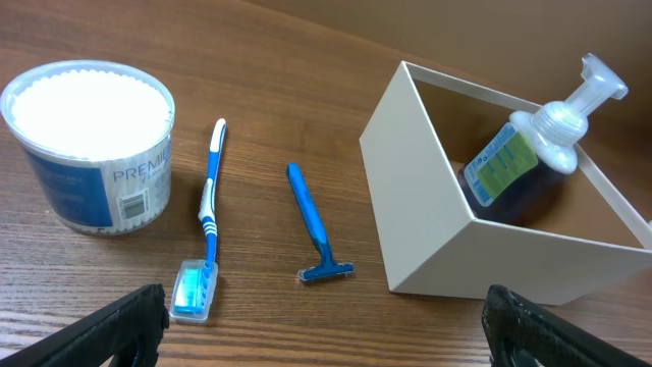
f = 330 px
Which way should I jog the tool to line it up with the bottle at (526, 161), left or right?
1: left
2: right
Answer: 2
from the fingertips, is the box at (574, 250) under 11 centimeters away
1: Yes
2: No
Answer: 2
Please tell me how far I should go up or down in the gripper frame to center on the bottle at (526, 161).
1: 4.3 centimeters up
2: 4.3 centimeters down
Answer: 2
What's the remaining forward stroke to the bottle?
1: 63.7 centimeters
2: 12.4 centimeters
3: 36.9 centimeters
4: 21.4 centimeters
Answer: 4
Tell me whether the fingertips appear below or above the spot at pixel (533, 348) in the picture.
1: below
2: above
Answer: 2
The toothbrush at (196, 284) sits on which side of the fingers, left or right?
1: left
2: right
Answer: 1
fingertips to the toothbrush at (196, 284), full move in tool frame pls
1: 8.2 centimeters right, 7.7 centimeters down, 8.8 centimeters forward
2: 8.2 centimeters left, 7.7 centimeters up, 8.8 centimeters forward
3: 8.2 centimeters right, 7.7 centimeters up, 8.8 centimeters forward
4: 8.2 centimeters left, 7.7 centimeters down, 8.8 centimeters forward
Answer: 4
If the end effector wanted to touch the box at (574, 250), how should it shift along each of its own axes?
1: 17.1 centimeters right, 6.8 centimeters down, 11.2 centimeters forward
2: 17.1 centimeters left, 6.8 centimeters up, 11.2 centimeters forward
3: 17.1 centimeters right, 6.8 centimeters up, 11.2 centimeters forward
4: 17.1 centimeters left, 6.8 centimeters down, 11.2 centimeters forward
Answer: 1
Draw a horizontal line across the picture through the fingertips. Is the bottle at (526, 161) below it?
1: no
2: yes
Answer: 1
